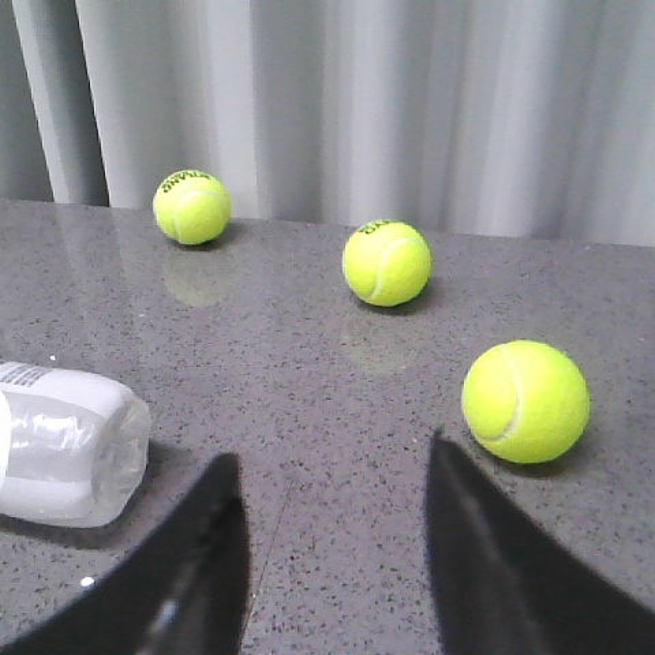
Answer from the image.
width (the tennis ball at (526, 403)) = 6.5 cm
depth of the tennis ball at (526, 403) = 34.2 cm
